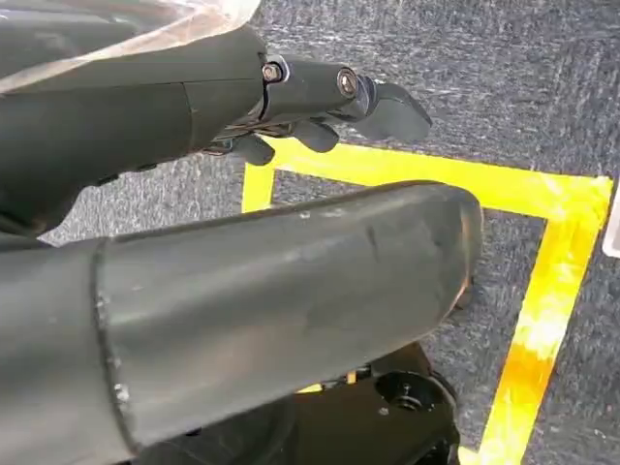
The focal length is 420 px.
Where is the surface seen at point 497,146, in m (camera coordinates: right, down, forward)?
(0.268, -0.123, 0.583)

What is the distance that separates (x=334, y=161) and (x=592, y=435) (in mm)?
570

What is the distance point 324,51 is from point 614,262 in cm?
52.7

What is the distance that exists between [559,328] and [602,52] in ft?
1.23

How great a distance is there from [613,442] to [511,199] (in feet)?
1.25

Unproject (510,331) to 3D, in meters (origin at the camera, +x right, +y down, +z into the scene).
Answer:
(0.303, 0.150, 0.613)

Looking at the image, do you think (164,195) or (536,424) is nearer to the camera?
(536,424)

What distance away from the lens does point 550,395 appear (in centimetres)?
60.1

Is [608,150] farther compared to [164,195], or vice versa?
[164,195]

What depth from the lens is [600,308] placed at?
553 mm

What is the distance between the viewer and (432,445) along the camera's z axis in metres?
0.25

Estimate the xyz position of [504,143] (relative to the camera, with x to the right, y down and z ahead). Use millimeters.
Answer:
(276, -126, 578)

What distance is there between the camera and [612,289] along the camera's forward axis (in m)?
0.54

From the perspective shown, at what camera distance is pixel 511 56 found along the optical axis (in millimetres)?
556

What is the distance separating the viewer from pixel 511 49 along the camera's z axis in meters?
0.56

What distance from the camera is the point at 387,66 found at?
2.078ft

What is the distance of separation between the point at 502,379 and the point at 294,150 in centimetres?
50.2

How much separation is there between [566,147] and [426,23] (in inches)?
10.42

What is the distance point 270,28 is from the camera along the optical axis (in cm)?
70.0

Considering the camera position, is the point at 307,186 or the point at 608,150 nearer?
the point at 608,150

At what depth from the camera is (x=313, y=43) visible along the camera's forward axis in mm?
676
